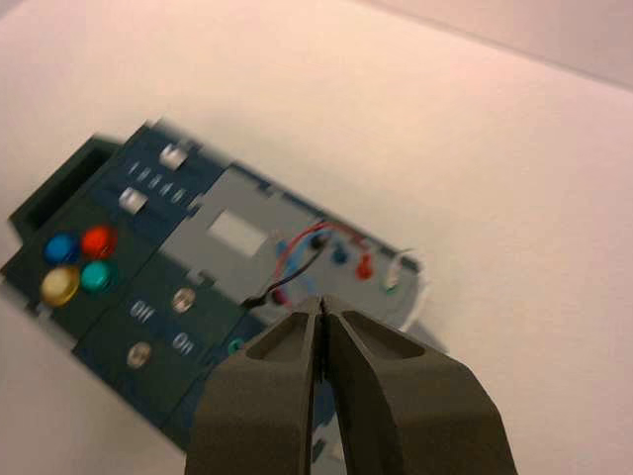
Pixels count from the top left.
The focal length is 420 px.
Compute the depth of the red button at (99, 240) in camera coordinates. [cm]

Roughly 36cm

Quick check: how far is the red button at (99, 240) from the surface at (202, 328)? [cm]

Roughly 12cm

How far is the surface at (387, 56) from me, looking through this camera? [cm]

Roughly 57cm

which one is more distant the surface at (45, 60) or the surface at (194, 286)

The surface at (45, 60)

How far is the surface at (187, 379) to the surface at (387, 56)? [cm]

Roughly 47cm

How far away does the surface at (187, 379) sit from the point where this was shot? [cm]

Roughly 31cm

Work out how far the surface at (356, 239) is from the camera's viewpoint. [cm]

Roughly 36cm

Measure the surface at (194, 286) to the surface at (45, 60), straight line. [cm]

Roughly 49cm

